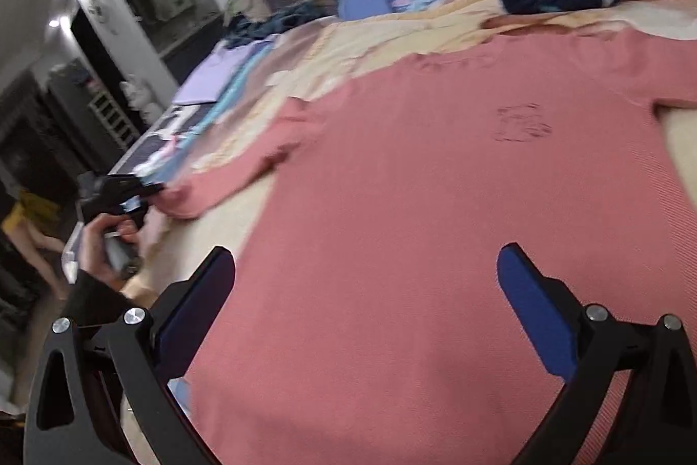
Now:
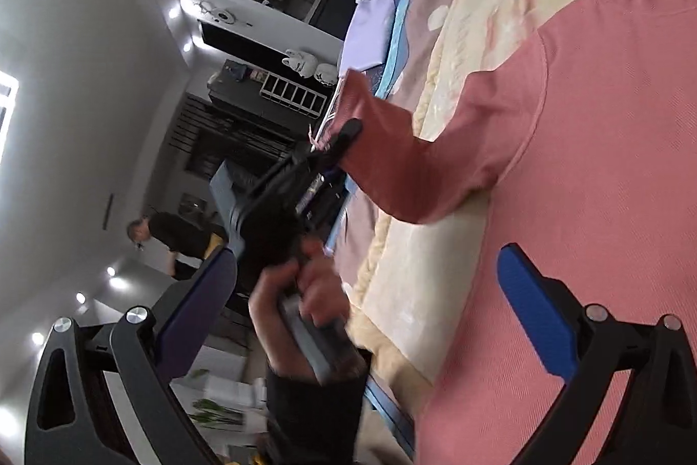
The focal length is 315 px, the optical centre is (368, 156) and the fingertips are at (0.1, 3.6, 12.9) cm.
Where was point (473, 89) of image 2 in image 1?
[286, 108]
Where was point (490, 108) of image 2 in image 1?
[295, 118]
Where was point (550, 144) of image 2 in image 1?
[334, 138]
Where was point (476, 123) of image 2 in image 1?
[281, 127]
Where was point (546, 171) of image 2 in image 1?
[326, 154]
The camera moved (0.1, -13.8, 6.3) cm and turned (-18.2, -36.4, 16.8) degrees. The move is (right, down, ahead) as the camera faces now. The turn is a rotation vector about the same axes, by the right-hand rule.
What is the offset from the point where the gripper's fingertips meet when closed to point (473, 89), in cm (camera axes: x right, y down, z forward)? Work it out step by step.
Match in image 1: (286, 108)
Lens distortion: small
Without the rotation = (286, 108) rotated by (18.2, 36.4, -16.8) degrees = (465, -10)
Parallax in y = -10 − 89 = -99 px
Pixels from centre = -10 − 156 = -166 px
Depth = (focal length × move down − pixels from centre × move ahead) / parallax = (315 × (-13.8) − (-166) × 6.3) / (-99) = (-4347 − (-1045.8)) / (-99) = -3301.2 / (-99) = 33.3 cm
Right of the camera ≈ 11.8 cm
Down from the camera ≈ -7.5 cm
Offset = (right, down, depth) − fingertips = (11.8, -7.5, 33.3) − (0.1, 3.6, 12.9) = (11.7, -11.1, 20.4) cm
Between the fingers? no
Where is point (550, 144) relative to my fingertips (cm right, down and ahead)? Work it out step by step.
Match in image 1: (334, 138)
Lens distortion: large, but it mostly cancels out here
Without the rotation = (334, 138) rotated by (18.2, 36.4, -16.8) degrees = (533, -2)
Parallax in y = -2 − 144 = -146 px
Pixels from centre = -2 − 156 = -158 px
Depth = (focal length × move down − pixels from centre × move ahead) / parallax = (315 × (-13.8) − (-158) × 6.3) / (-146) = (-4347 − (-995.4)) / (-146) = -3351.6 / (-146) = 23.0 cm
Right of the camera ≈ 15.2 cm
Down from the camera ≈ -1.0 cm
Offset = (right, down, depth) − fingertips = (15.2, -1.0, 23.0) − (0.1, 3.6, 12.9) = (15.1, -4.6, 10.1) cm
Between the fingers? no
